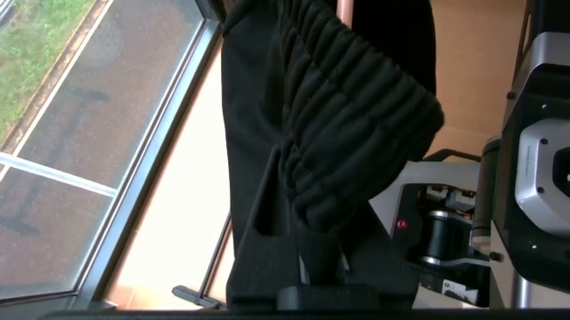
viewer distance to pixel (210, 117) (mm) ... 1308
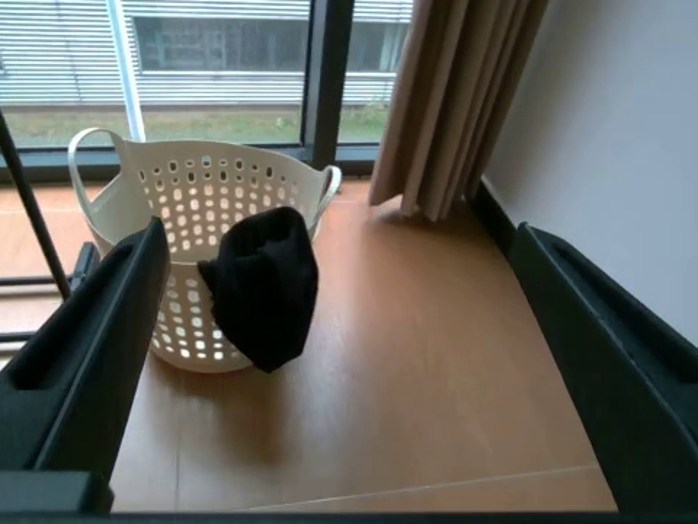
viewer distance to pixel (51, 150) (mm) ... 1138
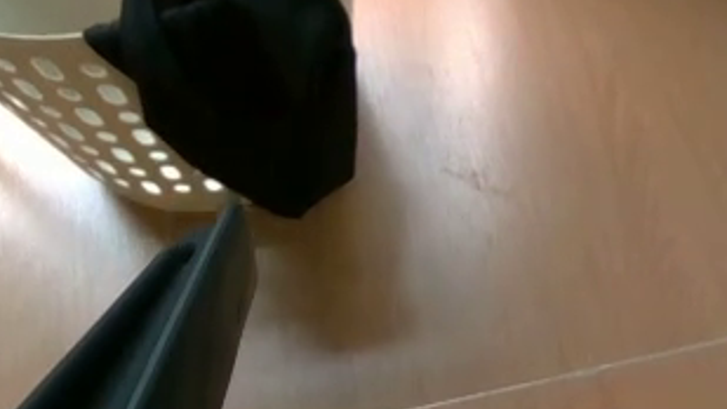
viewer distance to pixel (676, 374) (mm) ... 645
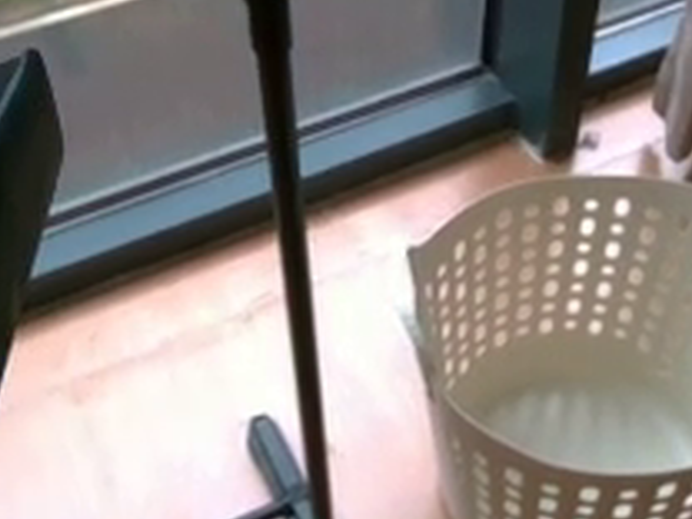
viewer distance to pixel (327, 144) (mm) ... 1393
